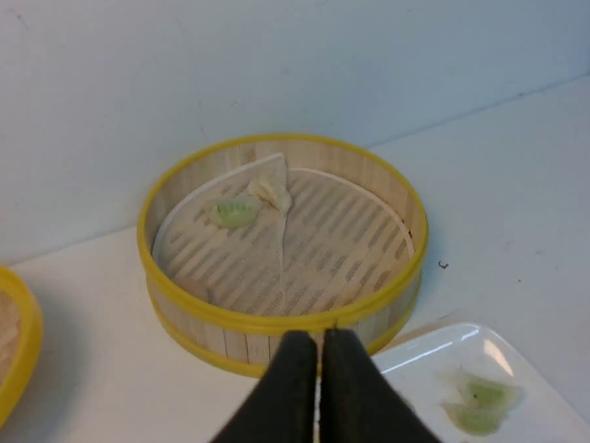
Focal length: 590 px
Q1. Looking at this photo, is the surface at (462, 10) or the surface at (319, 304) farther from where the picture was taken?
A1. The surface at (462, 10)

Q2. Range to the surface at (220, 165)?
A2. Approximately 59.7 cm

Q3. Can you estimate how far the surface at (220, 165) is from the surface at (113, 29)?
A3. Approximately 16.4 cm

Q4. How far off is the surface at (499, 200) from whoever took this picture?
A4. Approximately 64.2 cm

